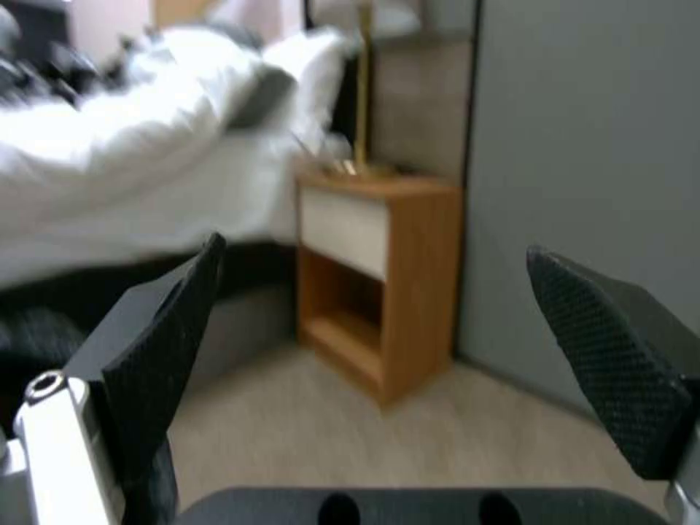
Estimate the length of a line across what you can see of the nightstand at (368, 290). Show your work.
Actual size ≈ 49.2 cm
Endpoints: (298, 289), (455, 292)
Size in the image = √((455 - 298)² + (292 - 289)²) = 157 px
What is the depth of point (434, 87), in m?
1.08
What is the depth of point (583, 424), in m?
0.90
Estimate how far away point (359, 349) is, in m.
1.04
